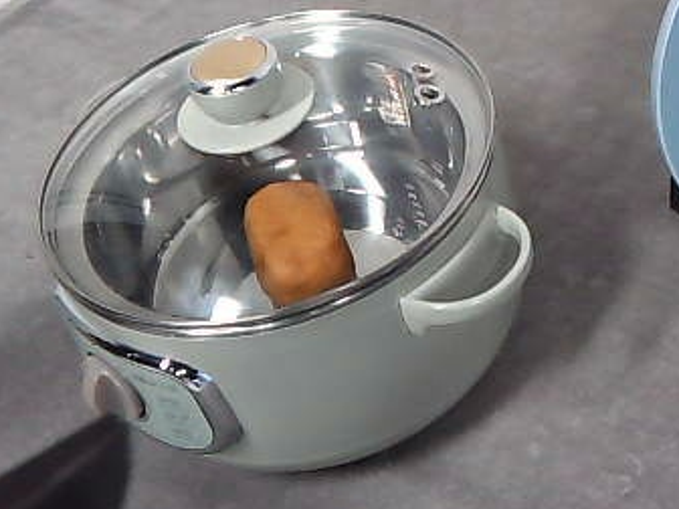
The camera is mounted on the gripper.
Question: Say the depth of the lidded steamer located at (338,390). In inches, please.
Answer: 16.9in.

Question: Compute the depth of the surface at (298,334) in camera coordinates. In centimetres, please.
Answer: 40.4cm.

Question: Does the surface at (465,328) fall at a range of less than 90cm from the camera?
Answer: Yes.

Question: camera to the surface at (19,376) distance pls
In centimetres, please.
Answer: 60.2cm.

